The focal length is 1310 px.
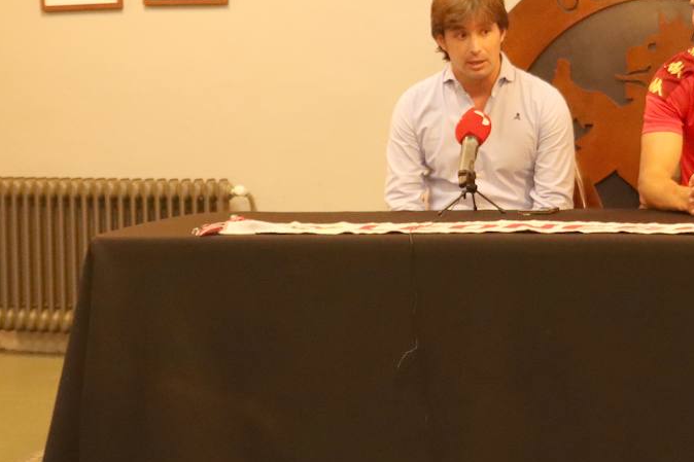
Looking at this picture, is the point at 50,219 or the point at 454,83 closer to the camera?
the point at 454,83

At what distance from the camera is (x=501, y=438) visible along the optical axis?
2494 millimetres

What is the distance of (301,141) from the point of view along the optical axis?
16.1ft

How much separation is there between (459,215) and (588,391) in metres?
0.59

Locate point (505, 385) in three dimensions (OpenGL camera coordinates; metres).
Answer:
(0.30, -0.29, -2.48)

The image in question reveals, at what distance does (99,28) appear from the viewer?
514 cm

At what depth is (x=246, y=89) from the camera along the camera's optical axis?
16.3 ft

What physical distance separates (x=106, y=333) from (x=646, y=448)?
108cm

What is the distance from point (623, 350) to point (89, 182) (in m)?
3.11

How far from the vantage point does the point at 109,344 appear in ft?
8.83

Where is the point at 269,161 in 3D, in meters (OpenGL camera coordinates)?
(-0.29, 0.26, -4.97)

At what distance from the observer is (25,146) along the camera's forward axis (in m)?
5.33

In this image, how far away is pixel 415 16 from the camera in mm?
4699

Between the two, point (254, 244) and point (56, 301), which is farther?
point (56, 301)

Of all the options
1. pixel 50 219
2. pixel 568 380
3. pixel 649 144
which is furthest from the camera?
pixel 50 219

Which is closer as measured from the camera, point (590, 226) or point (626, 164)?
point (590, 226)

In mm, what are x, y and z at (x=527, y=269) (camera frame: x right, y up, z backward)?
(337, -72, -2439)

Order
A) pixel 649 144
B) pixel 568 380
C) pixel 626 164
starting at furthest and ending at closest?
pixel 626 164, pixel 649 144, pixel 568 380

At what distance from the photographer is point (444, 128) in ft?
10.9

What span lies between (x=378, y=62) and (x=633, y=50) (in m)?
0.96

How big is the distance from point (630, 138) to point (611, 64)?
0.26m

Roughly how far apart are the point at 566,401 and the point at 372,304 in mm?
416

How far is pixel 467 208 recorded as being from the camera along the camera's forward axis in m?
3.31
